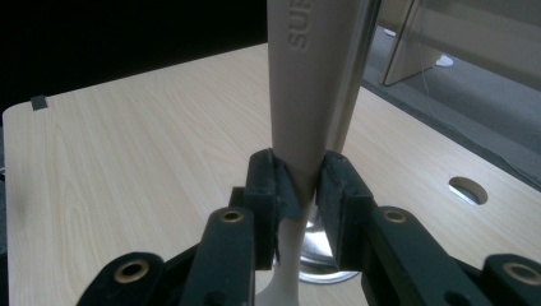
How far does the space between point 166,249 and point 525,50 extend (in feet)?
5.699

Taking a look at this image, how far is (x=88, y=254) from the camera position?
0.981 ft

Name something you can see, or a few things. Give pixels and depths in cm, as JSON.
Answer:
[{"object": "spatula handle", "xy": [304, 82], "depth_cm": 7.4}, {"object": "pole", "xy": [355, 70], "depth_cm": 18.5}]

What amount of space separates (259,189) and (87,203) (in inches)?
13.98

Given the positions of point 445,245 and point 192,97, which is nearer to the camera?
point 445,245

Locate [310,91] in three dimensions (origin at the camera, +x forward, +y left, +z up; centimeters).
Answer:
(7.6, -1.1, 1.7)

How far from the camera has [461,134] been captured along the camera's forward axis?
1.597m

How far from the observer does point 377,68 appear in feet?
6.962

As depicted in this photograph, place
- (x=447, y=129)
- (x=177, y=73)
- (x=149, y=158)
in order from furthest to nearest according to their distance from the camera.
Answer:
(x=447, y=129) → (x=177, y=73) → (x=149, y=158)

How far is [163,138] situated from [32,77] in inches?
17.37

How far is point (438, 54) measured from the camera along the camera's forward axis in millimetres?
2069

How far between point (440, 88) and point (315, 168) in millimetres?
2267

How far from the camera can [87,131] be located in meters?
0.442

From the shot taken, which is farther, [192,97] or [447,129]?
[447,129]

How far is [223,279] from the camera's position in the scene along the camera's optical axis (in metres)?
0.051

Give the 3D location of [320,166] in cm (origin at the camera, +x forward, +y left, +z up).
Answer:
(9.6, -1.8, -0.5)

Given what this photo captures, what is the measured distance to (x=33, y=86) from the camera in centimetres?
63.4

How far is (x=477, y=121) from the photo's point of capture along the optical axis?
5.573ft
